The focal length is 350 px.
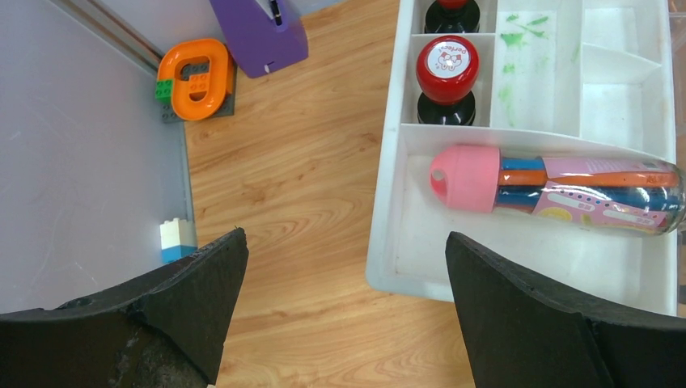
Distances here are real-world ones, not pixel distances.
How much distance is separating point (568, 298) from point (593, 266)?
17.8cm

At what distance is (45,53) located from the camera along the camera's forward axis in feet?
1.335

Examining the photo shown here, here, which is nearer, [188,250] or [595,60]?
[595,60]

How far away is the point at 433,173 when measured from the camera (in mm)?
229

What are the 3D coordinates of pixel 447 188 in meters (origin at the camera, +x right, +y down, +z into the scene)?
(0.061, -0.005, 0.217)

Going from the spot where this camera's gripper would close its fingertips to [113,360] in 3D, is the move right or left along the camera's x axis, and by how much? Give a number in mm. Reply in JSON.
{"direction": "left", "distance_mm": 42}

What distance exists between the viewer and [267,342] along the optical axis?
465mm

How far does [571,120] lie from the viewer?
22.3 centimetres

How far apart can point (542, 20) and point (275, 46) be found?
364 mm

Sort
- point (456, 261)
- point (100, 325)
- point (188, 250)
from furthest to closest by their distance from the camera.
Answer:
point (188, 250), point (456, 261), point (100, 325)

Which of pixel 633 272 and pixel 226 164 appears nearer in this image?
pixel 633 272

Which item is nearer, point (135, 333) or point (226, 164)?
point (135, 333)

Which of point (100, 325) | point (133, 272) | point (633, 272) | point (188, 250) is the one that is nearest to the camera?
point (100, 325)

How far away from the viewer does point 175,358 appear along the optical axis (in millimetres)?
88

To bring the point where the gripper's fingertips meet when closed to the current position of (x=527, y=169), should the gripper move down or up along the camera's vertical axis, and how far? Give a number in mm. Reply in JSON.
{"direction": "up", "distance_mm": 34}

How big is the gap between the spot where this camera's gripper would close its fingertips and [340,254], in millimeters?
324

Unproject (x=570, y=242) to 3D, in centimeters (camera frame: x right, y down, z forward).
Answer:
(14.5, 3.0, 22.7)

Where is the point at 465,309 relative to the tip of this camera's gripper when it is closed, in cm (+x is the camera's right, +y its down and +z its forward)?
(4.3, 2.3, -2.4)

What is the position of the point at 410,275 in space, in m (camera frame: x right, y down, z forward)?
(0.043, 0.054, 0.243)

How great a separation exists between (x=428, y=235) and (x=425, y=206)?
0.021m

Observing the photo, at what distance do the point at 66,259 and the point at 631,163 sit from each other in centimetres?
50.4

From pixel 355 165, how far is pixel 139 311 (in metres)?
0.427

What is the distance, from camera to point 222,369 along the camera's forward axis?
47.1 centimetres

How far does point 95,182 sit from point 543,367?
50.9 cm

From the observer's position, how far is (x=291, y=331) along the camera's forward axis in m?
0.461

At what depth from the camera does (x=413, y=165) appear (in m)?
0.259

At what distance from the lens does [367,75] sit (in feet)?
1.693
